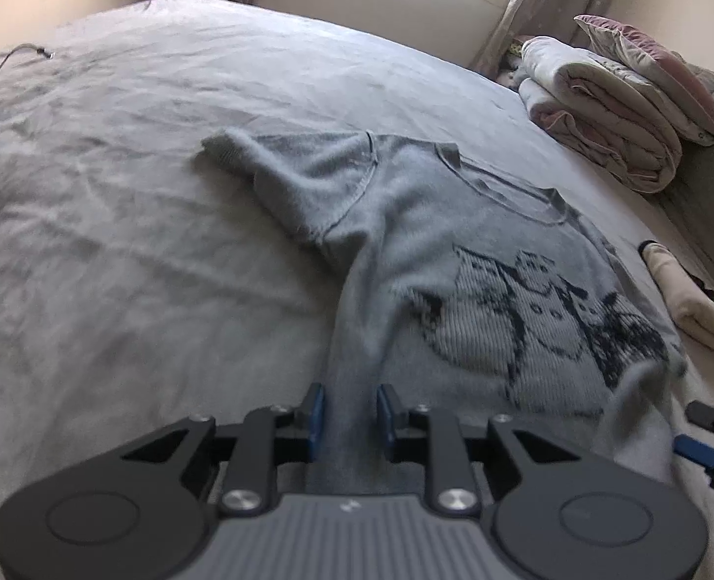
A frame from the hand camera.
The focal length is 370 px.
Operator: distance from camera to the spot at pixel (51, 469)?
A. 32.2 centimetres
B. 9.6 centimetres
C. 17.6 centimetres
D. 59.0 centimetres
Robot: B.
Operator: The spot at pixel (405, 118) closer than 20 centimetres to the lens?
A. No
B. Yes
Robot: A.
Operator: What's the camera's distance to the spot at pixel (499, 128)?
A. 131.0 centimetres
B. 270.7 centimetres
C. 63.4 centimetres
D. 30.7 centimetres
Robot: C.
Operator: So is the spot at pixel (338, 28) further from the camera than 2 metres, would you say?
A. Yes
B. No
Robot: B.
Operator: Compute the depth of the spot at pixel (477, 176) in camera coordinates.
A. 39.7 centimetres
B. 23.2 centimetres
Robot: A.
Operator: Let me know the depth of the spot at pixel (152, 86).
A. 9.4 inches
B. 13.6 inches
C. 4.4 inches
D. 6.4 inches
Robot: B.
